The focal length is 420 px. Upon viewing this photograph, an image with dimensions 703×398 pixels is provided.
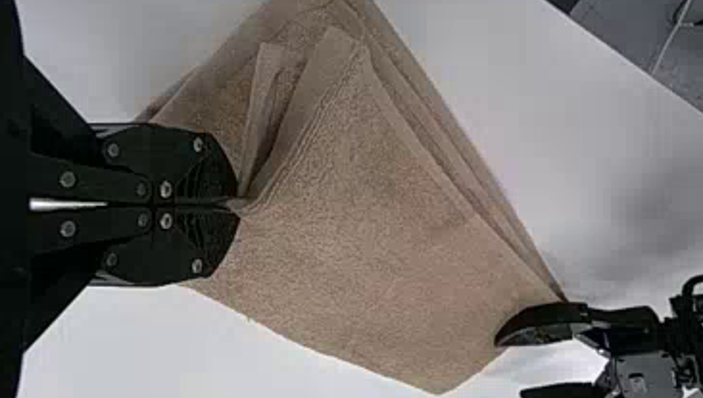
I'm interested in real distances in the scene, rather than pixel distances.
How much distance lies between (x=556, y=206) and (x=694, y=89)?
1313 mm

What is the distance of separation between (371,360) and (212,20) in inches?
12.57

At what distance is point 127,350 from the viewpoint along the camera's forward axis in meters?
0.378

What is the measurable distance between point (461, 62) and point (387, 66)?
0.053m

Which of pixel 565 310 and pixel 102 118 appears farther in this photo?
pixel 565 310

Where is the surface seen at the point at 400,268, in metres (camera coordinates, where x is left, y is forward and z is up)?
(-0.040, 0.336, -0.056)

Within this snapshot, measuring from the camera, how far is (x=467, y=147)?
0.305m

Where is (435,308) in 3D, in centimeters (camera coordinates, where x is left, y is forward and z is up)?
(-7.7, 37.5, -10.0)

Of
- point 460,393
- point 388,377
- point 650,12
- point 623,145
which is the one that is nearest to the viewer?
point 623,145

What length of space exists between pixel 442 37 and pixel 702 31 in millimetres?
1349

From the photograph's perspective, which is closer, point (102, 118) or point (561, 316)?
point (102, 118)

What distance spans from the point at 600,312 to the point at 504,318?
8.7 centimetres

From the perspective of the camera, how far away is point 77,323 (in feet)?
1.155

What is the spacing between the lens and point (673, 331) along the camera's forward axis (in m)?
0.353

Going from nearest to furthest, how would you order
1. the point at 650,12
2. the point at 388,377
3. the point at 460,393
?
the point at 388,377, the point at 460,393, the point at 650,12

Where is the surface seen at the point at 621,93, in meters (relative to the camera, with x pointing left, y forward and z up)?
(-0.203, 0.299, 0.079)

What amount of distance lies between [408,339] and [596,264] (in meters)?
0.205

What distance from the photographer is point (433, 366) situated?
1.406 ft

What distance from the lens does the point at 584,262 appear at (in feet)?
1.305

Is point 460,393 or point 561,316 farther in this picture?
point 460,393

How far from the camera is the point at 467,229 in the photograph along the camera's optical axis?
329 mm

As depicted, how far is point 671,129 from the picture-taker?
0.323m

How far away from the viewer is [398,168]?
0.930ft
